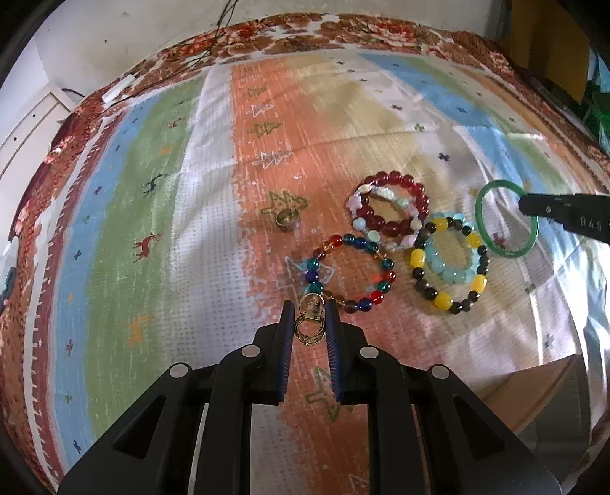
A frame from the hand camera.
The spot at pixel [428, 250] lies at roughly 6.7 inches from the camera.
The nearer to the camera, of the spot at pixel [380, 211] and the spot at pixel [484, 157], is the spot at pixel [380, 211].
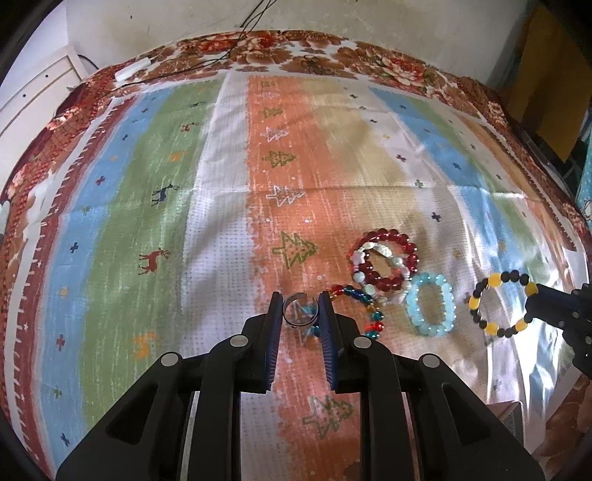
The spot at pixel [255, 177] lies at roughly 10.2 inches from the camera.
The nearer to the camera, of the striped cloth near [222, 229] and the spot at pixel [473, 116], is the striped cloth near [222, 229].
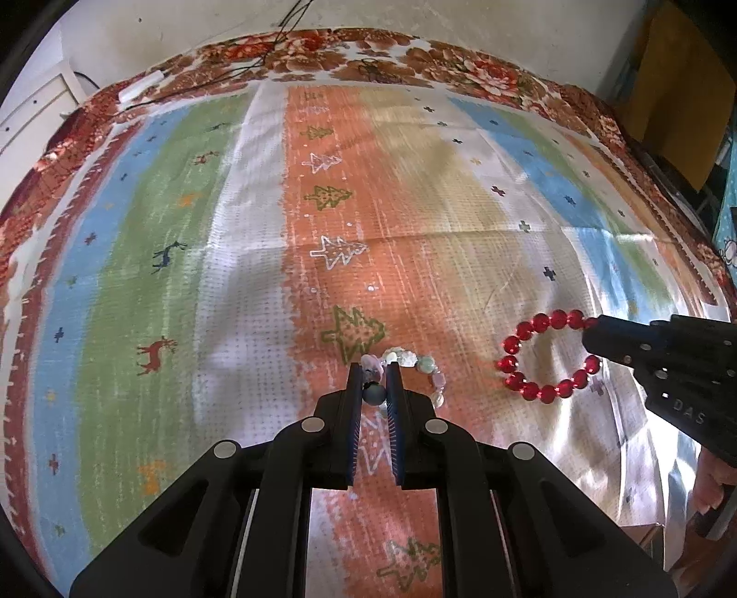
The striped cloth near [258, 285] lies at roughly 7.3 inches from the camera.
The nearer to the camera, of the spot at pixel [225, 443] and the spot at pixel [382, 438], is the spot at pixel [225, 443].
